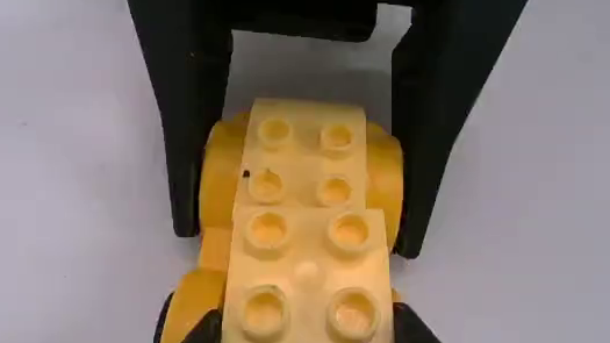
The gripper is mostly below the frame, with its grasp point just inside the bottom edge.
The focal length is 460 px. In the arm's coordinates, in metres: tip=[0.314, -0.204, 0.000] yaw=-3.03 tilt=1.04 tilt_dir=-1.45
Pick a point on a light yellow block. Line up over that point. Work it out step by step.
Light yellow block: at (308, 340)
Going straight down, the gripper lands at: (308, 331)
Offset right in the image ≈ 0.001 m
Offset up in the image ≈ -0.004 m
Image right, in the arm's axes = (cos(yaw), sin(yaw)) = (cos(-3.03), sin(-3.03)) = (-0.994, -0.111)
Image up, in the arm's axes = (-sin(yaw), cos(yaw)) = (0.111, -0.994)
Move = offset right × image right + offset up × image up = 0.001 × (-0.994, -0.111) + (-0.004) × (0.111, -0.994) = (-0.001, 0.004) m
Target = tip + move = (0.314, -0.204) + (-0.001, 0.004) = (0.313, -0.200) m
Distance to move = √((-0.001)² + 0.004²) = 0.004 m
Lined up before the move (within 0.02 m)? 0.004 < 0.02, so yes
